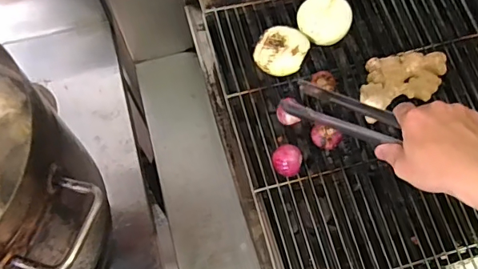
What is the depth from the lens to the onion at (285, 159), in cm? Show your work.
Edges: (287, 143), (287, 179)
Physical size across the line of sight: about 4.5 cm
Size in pixels = 179 - 143 = 36 px
Focal length: about 470 px
Depth = focal length * physical size / size in pixels = 470 * 4.5 / 36 = 58.8 cm
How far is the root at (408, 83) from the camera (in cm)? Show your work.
Edges: (360, 87), (447, 72)
Physical size across the line of sight: about 12.4 cm
Size in pixels = sqrt((447 - 360)^2 + (87 - 72)^2) = 88 px
Depth = focal length * physical size / size in pixels = 470 * 12.4 / 88 = 66.2 cm
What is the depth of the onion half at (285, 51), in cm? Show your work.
Edges: (294, 27), (269, 76)
Physical size across the line of sight: about 7.6 cm
Size in pixels = sqrt((294 - 269)^2 + (76 - 27)^2) = 55 px
Depth = focal length * physical size / size in pixels = 470 * 7.6 / 55 = 64.9 cm
